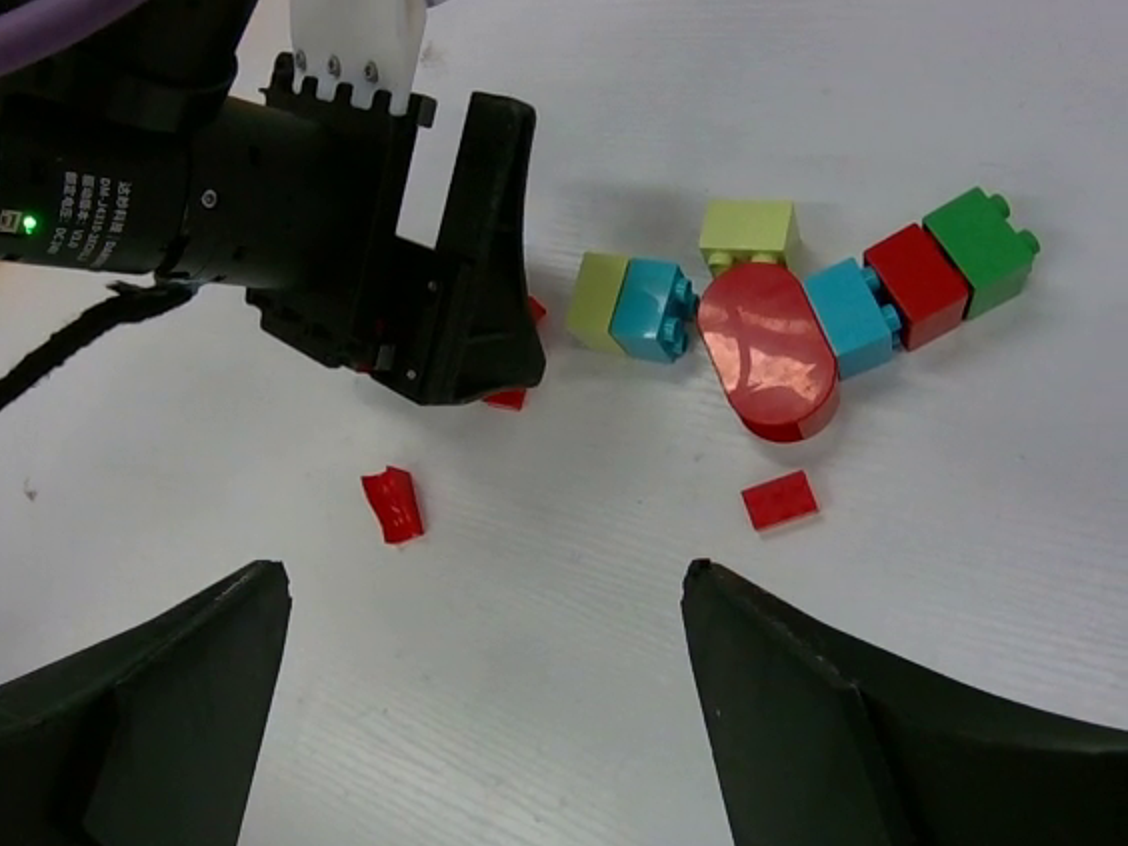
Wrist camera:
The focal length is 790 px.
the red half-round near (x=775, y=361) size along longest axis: 2.6 inches.
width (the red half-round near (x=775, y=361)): 1.5 inches.
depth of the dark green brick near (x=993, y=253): 10.0 inches.
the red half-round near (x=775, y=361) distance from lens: 10.9 inches.
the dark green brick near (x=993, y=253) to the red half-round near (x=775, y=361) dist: 2.9 inches.
